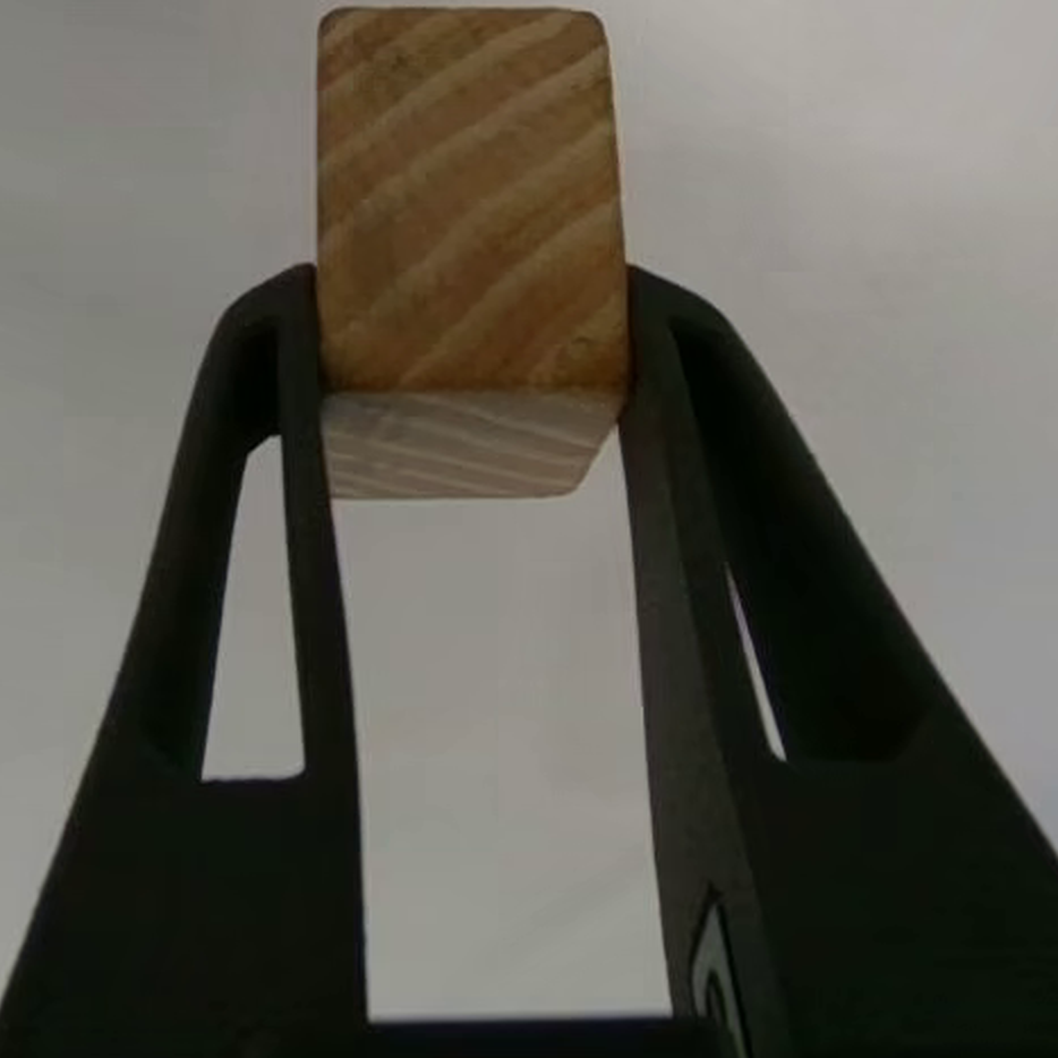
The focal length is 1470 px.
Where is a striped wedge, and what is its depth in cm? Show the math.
Location: (465, 193)
Edge pixels: (316, 253), (624, 253)
Apparent size = 624 − 316 = 308 px
True size ≈ 2.4 cm
Depth = focal length × true size / apparent size = 1470 × 2.4 / 308 = 11.5 cm
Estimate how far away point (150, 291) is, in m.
0.213
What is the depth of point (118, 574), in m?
0.234
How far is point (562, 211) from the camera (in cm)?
11.4
